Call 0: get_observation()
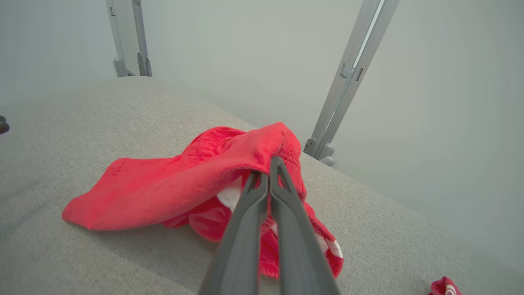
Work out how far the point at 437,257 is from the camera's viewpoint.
28 centimeters
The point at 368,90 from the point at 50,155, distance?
65 centimeters
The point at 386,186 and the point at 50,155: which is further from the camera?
the point at 386,186
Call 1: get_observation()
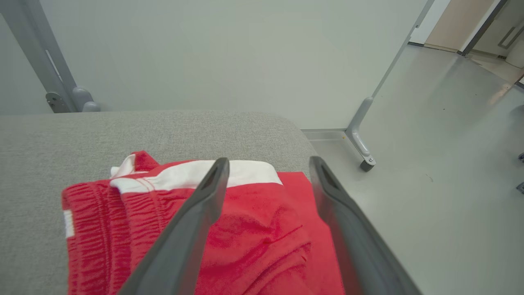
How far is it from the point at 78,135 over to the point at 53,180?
7 centimeters
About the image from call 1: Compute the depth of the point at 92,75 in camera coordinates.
46 centimeters
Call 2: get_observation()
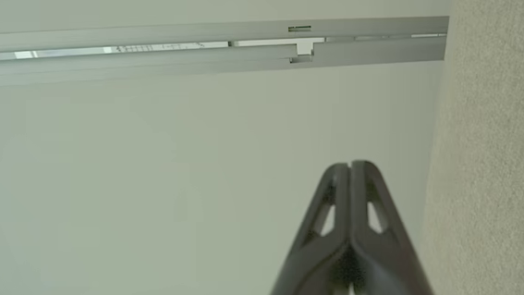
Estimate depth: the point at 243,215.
83 centimeters
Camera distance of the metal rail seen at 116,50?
68 centimeters
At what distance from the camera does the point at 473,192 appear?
31 centimeters
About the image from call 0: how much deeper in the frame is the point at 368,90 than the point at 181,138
15 centimeters
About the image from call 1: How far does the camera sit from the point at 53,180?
19 centimeters
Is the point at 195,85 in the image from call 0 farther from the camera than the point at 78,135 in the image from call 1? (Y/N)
Y
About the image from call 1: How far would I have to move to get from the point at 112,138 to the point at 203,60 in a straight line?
31 centimeters
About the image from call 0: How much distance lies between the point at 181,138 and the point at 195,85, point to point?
54 centimeters
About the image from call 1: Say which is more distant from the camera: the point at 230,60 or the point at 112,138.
the point at 230,60
